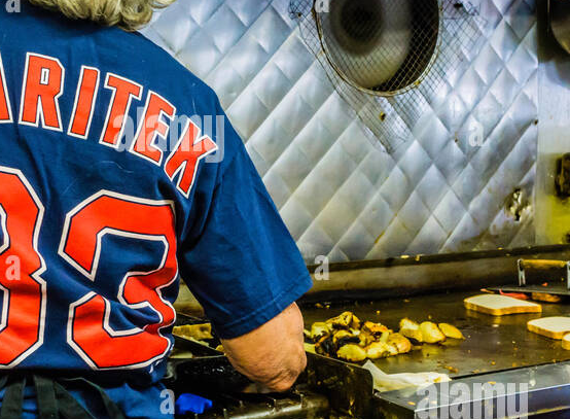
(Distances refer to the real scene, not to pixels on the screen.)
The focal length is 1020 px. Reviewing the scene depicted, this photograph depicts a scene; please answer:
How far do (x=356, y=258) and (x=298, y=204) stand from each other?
0.89ft

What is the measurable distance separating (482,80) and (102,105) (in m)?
2.29

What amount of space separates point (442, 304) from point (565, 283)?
20.1 inches

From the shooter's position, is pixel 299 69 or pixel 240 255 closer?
pixel 240 255

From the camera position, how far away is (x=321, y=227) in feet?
9.76

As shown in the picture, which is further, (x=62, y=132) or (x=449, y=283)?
(x=449, y=283)

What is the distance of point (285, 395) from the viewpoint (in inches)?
78.3

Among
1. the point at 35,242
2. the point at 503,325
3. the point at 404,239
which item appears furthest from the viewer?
the point at 404,239

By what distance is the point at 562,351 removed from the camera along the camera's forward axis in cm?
240

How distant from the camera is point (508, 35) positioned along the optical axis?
11.3 feet

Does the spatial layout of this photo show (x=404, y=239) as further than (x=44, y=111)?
Yes

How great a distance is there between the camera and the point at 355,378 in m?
1.99

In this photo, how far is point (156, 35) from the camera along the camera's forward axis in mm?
2571

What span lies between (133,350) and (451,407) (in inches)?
31.6

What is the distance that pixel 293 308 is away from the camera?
1.56 m

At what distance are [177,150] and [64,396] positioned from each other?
0.34m

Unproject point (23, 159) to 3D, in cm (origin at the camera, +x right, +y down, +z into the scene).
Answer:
(-32, -6, 124)

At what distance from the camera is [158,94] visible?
131 centimetres

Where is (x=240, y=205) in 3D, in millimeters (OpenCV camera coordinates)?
(-62, -6, 1395)

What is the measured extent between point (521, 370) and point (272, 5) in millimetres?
1223

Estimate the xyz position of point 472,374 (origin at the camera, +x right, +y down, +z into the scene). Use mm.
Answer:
(373, 330, 2116)

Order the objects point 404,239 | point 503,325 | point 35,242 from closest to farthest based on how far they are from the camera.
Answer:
point 35,242 → point 503,325 → point 404,239

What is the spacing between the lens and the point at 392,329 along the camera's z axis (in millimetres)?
2551
